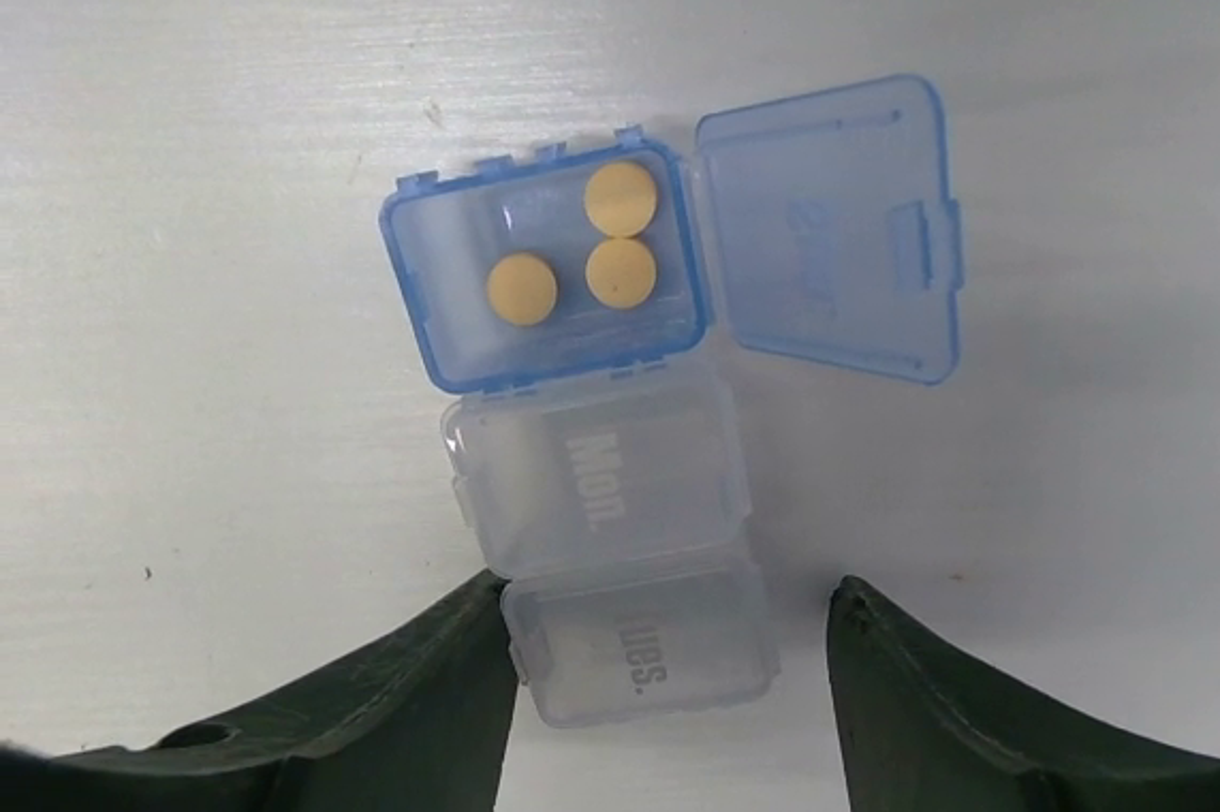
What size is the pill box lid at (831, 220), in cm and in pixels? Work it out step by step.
True size ~ 4.0 cm
Edges: (813, 95), (853, 366)
Size in pixels = sqrt((853 - 813)**2 + (366 - 95)**2) = 274 px
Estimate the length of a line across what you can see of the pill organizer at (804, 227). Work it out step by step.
True size ~ 8.5 cm
Edges: (656, 143), (765, 687)
Size in pixels = sqrt((765 - 656)**2 + (687 - 143)**2) = 555 px
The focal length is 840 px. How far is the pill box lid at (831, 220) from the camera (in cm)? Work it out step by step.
Distance from the camera = focal length * true size / size in pixels = 840 * 4.0 / 274 = 12.3 cm
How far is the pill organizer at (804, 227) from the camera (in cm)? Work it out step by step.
Distance from the camera = focal length * true size / size in pixels = 840 * 8.5 / 555 = 12.9 cm
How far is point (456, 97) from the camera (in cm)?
11.7
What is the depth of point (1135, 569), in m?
0.147
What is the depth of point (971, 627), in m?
0.153
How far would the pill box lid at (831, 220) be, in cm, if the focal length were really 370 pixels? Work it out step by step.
Distance from the camera = focal length * true size / size in pixels = 370 * 4.0 / 274 = 5.4 cm
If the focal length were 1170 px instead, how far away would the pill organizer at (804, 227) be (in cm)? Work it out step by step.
Distance from the camera = focal length * true size / size in pixels = 1170 * 8.5 / 555 = 17.9 cm
